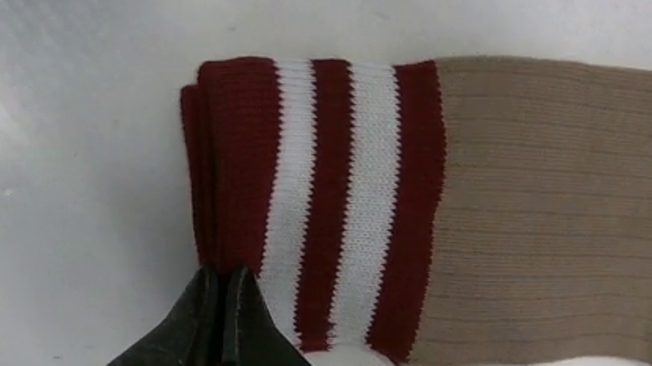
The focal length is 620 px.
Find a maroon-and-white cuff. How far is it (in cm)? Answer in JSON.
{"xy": [315, 197], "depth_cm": 15.0}
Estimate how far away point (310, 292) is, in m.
0.16
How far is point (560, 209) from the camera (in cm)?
16.5
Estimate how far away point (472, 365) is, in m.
0.17
